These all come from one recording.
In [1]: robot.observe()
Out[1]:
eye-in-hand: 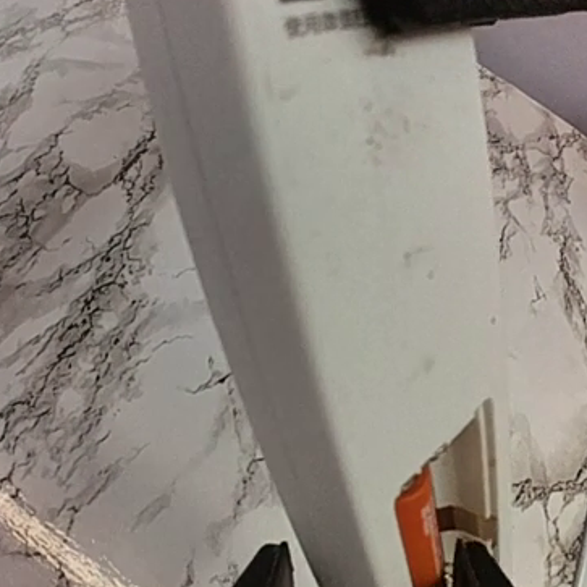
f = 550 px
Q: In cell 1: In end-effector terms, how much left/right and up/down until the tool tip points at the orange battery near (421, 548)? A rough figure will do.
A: Right 1 centimeter, up 2 centimeters.
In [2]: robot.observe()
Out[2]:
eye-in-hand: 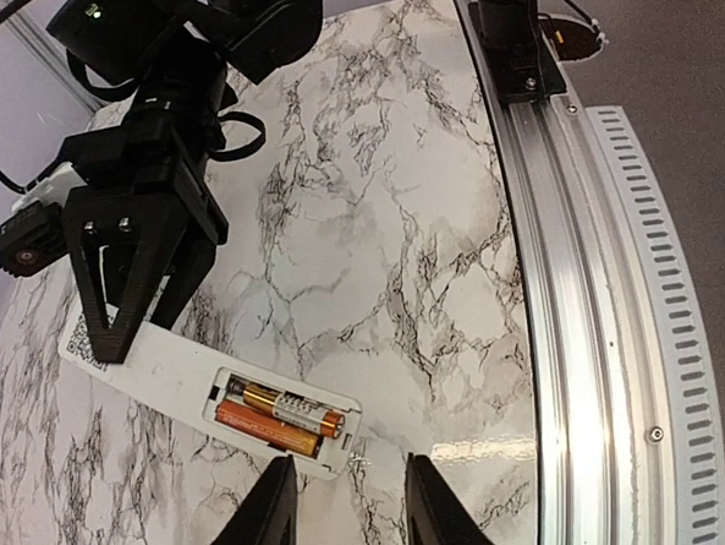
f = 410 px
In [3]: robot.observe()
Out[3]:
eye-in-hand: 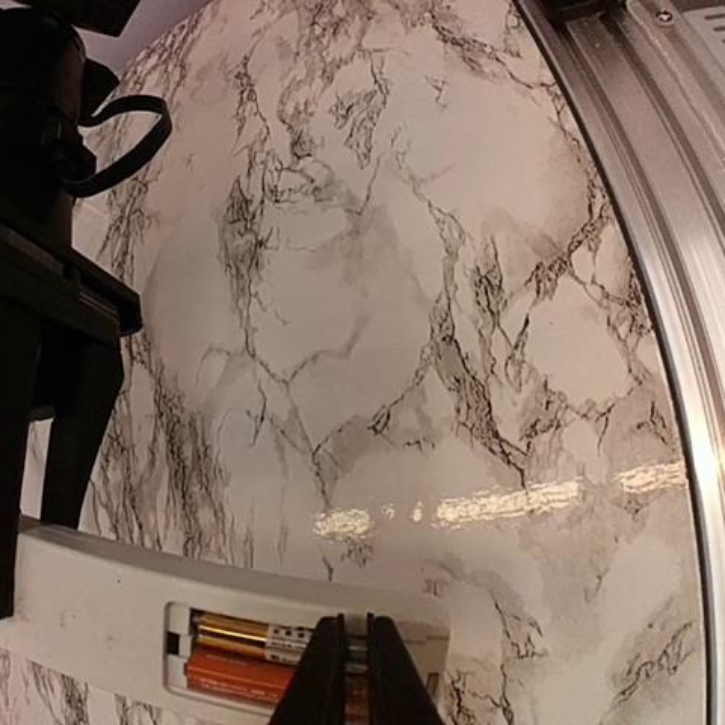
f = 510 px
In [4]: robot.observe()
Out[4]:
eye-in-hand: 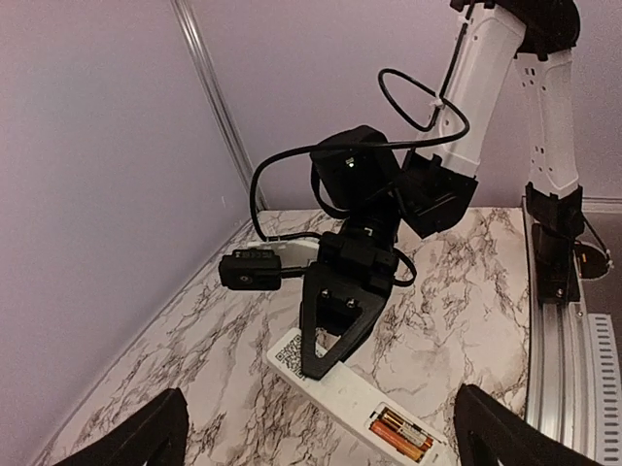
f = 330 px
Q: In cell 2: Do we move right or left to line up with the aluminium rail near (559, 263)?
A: Right.
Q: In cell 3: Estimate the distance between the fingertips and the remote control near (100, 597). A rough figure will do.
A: 6 centimeters.
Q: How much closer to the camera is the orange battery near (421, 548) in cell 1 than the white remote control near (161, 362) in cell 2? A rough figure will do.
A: 9 centimeters.
